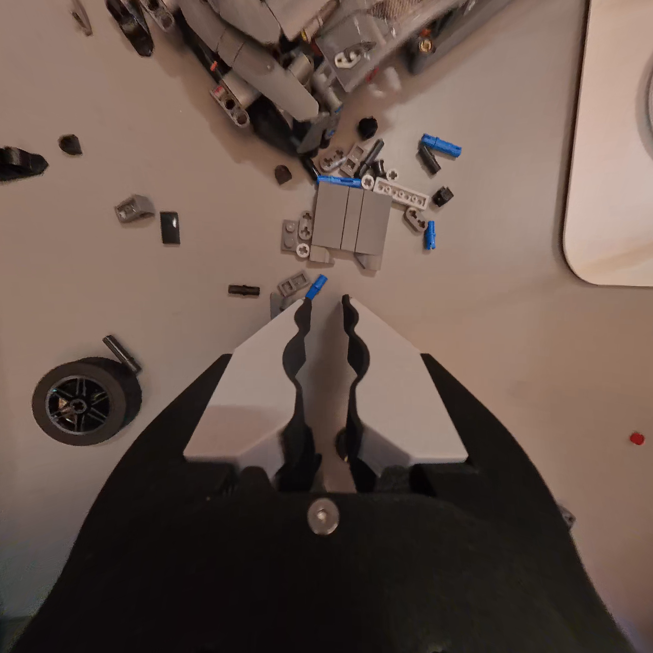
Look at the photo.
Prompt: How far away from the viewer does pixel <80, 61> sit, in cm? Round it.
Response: 13 centimetres

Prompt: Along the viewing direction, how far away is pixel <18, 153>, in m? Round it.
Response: 0.13 metres

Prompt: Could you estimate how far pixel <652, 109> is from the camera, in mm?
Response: 161 millimetres

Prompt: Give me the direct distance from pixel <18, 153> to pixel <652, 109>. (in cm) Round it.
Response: 34 centimetres

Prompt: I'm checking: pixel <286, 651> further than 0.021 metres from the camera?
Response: Yes

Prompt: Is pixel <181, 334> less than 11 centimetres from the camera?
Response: No

